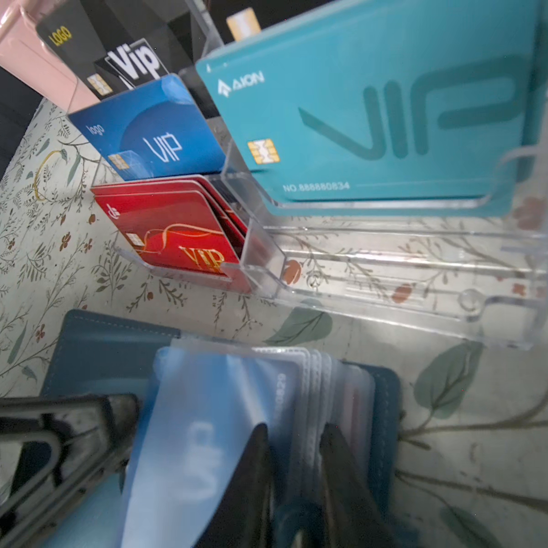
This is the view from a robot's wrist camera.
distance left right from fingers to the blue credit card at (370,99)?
0.8 inches to the right

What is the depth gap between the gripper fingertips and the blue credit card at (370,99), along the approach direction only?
1.1 inches

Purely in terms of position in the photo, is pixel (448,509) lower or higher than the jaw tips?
Lower

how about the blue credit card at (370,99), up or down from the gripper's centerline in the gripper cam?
Up

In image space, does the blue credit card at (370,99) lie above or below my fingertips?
Above

